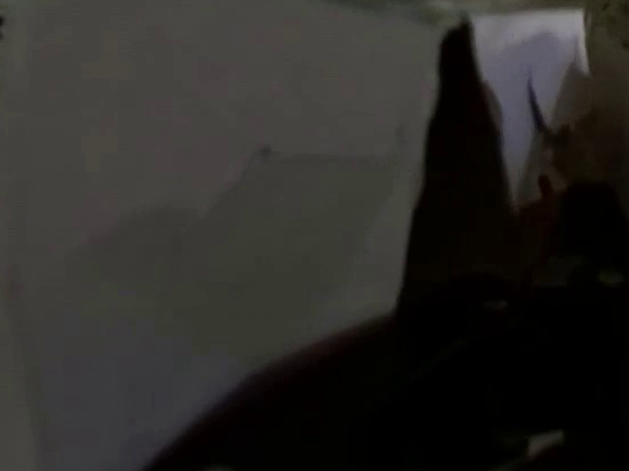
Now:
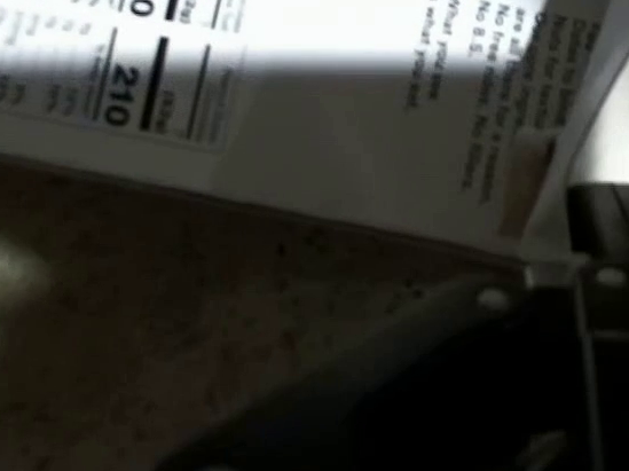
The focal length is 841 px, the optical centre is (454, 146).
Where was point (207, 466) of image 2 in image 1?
on the gripper
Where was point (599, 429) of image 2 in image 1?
on the gripper
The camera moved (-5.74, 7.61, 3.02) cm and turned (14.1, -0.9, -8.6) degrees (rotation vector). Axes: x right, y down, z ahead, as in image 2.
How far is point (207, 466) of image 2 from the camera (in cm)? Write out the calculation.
Same point in image 1: it moves with the camera, so can't triangulate
Depth ≈ 8.8 cm
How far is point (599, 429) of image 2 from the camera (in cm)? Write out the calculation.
Same point in image 1: it moves with the camera, so can't triangulate
Depth ≈ 8.8 cm
